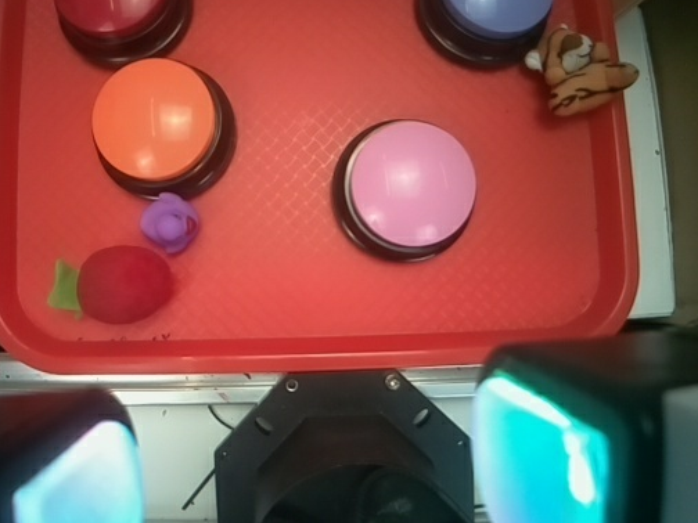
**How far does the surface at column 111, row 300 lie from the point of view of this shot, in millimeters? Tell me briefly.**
Measured from the camera, the surface at column 111, row 300 is 237 mm away.

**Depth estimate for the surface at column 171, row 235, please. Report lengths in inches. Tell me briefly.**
The surface at column 171, row 235 sits 9.9 in from the camera.

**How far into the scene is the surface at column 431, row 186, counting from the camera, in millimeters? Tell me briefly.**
The camera is separated from the surface at column 431, row 186 by 257 mm.

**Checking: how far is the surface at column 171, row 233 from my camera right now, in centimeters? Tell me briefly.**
Measured from the camera, the surface at column 171, row 233 is 25.0 cm away.

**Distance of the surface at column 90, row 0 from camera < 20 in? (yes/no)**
yes

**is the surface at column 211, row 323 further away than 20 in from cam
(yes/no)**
no

